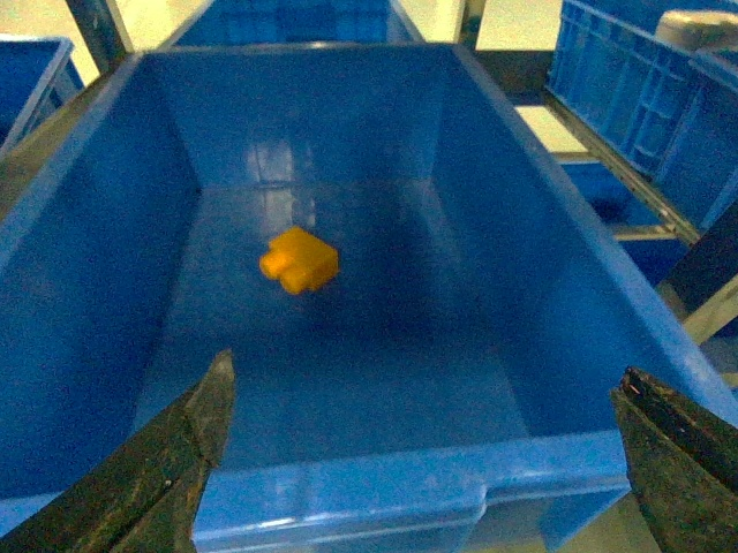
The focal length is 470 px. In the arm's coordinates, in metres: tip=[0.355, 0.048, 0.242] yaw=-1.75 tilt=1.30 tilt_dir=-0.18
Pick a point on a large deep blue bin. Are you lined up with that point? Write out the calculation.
Large deep blue bin: pixel (347, 489)
Going straight down, the gripper lands at: (408, 512)
Offset right in the picture ~ -0.020 m
Offset up in the picture ~ 0.008 m
Picture right, in the arm's axes = (cos(yaw), sin(yaw)) = (cos(-1.75), sin(-1.75)) = (-0.178, -0.984)
Picture up, in the arm's axes = (-sin(yaw), cos(yaw)) = (0.984, -0.178)
Move = offset right * picture right + offset up * picture up = -0.020 * (-0.178, -0.984) + 0.008 * (0.984, -0.178) = (0.011, 0.018) m
Target = tip + move = (0.355, 0.048) + (0.011, 0.018) = (0.366, 0.066) m
Length of the move = sqrt(0.011**2 + 0.018**2) = 0.021 m
Lined up (within 0.02 m)? 0.021 >= 0.02, so no
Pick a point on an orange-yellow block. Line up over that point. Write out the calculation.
Orange-yellow block: pixel (299, 259)
Going straight down, the gripper lands at: (408, 512)
Offset right in the picture ~ -0.086 m
Offset up in the picture ~ 0.281 m
Picture right, in the arm's axes = (cos(yaw), sin(yaw)) = (cos(-1.75), sin(-1.75)) = (-0.178, -0.984)
Picture up, in the arm's axes = (-sin(yaw), cos(yaw)) = (0.984, -0.178)
Move = offset right * picture right + offset up * picture up = -0.086 * (-0.178, -0.984) + 0.281 * (0.984, -0.178) = (0.292, 0.035) m
Target = tip + move = (0.355, 0.048) + (0.292, 0.035) = (0.647, 0.083) m
Length of the move = sqrt(0.292**2 + 0.035**2) = 0.294 m
Lined up already (within 0.02 m)? 0.294 >= 0.02, so no
